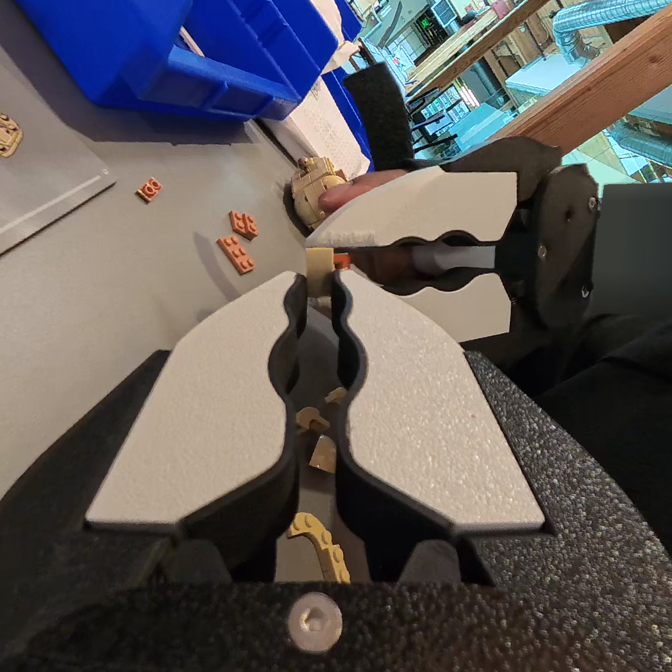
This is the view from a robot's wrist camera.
In the real scene, pixel x=23, y=409 and pixel x=565, y=107 are separated by 176.9 centimetres, point to point.
The distance from the camera to pixel x=320, y=461 is 22.0 centimetres.
Pixel x=166, y=255 and pixel x=187, y=338 differ in depth, and the closer of them is pixel x=187, y=338.
The camera is separated from pixel x=339, y=44 by 44.8 centimetres.
In this image, the depth of pixel x=23, y=409 is roughly 12.9 centimetres.
Measured from the camera, pixel x=565, y=107 is 148.0 centimetres away.
Pixel x=658, y=350 is at a depth of 34.1 centimetres.
